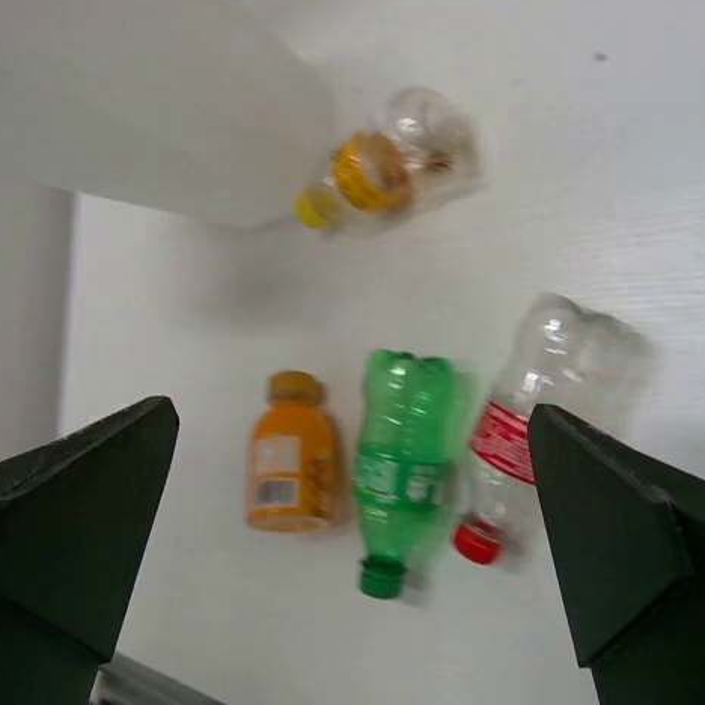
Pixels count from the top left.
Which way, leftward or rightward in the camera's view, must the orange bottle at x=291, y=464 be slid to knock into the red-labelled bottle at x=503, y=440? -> rightward
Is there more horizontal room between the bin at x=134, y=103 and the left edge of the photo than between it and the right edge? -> no
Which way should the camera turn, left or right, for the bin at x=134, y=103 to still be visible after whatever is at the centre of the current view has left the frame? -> left
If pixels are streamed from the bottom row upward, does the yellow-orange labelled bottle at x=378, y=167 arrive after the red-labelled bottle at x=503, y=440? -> yes
